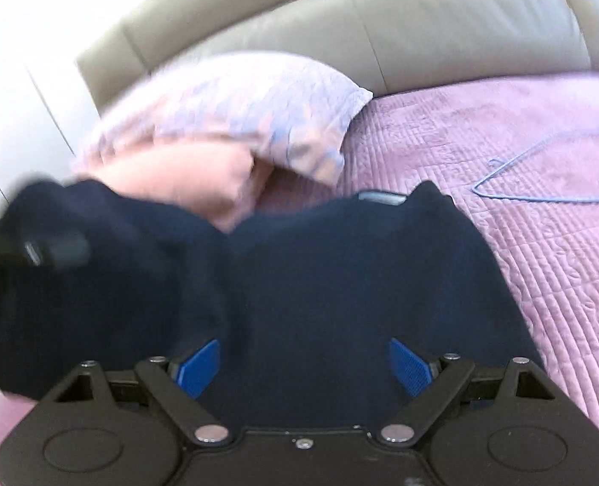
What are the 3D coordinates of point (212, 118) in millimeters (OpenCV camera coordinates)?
(-127, -183, 428)

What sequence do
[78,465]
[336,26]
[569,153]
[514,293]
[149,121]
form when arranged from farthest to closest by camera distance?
[336,26] > [149,121] > [569,153] > [514,293] > [78,465]

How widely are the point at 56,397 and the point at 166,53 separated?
0.996 m

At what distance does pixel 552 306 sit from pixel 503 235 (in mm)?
95

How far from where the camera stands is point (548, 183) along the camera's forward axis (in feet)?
0.920

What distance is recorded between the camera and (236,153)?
39.7cm

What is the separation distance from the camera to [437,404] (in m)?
0.061

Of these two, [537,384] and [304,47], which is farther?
[304,47]

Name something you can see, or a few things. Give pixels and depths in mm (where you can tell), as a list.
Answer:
- pink quilted bed [557,265]: 201 mm
- dark navy knit garment [344,290]

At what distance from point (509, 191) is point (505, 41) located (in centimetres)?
67.9

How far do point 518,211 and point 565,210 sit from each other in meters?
0.056

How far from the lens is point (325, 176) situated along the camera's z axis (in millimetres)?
394

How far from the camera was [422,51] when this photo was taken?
67.8 centimetres

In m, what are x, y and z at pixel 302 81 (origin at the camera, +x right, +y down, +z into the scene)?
(0.003, -0.274, 0.488)

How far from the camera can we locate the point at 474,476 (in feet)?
0.120

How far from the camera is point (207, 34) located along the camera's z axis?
730 mm

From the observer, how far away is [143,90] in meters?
0.601

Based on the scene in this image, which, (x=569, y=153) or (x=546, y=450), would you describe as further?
(x=569, y=153)
